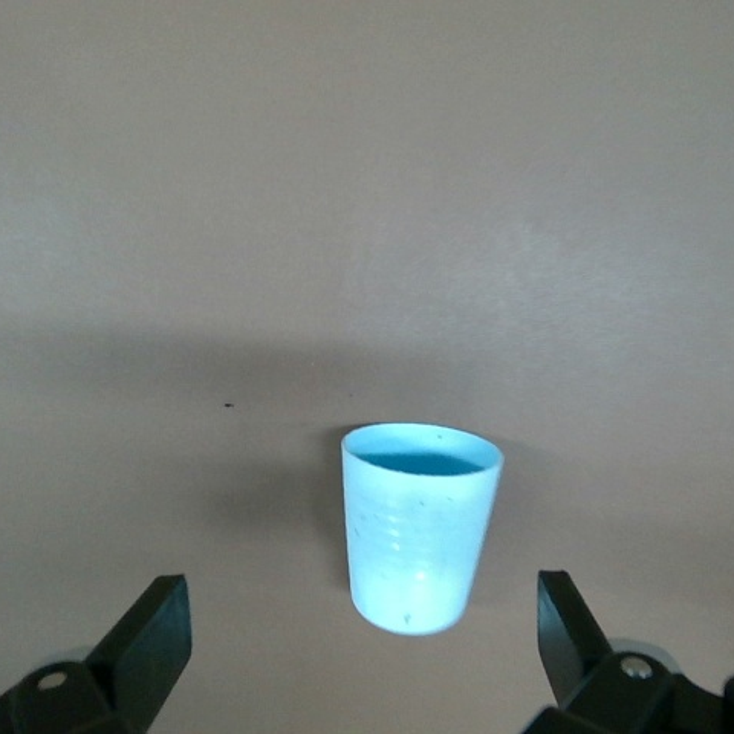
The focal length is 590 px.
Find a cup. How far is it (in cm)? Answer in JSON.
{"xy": [421, 482], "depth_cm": 23.8}
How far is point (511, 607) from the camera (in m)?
0.312
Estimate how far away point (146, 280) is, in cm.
30.1
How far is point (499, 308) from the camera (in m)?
0.301
